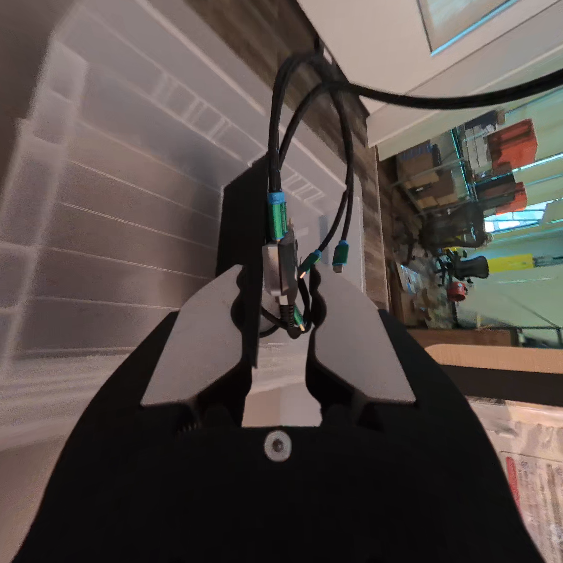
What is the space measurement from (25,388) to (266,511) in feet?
0.626

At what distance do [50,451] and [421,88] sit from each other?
142.24 inches

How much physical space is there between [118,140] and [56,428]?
21.5 centimetres

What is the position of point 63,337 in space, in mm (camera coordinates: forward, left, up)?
(162, 150, -38)

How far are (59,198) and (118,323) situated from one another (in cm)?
9.9

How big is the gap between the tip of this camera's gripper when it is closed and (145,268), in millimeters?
131

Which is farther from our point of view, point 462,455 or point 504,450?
point 504,450

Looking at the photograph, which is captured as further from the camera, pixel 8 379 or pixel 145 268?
pixel 145 268

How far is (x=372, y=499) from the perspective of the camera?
0.140 ft

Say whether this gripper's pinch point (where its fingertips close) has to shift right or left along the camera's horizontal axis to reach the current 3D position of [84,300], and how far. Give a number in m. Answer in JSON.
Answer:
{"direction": "left", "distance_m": 0.143}

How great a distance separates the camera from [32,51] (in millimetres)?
169

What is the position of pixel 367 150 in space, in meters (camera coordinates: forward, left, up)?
(2.836, -1.030, 1.572)

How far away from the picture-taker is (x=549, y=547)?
0.233 m

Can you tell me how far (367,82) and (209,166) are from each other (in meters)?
3.197

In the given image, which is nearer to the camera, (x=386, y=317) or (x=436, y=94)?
(x=386, y=317)

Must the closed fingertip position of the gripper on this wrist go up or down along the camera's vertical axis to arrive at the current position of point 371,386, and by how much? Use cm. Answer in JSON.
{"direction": "down", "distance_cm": 3.7}

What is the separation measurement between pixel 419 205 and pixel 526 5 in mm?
2123

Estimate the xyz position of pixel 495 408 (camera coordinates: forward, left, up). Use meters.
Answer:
(0.268, -0.243, -0.144)

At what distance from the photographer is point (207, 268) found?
0.814 feet

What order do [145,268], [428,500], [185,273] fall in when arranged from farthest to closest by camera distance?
[185,273] → [145,268] → [428,500]

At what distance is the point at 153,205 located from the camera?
0.216 m

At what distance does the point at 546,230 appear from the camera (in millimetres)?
4816

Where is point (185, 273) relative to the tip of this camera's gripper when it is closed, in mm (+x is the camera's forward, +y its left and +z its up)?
(85, 93, 1)

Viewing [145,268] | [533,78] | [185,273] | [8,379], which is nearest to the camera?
[8,379]

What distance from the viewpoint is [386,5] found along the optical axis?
1.931m

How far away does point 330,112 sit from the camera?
7.218ft

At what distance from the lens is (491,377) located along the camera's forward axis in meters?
0.276
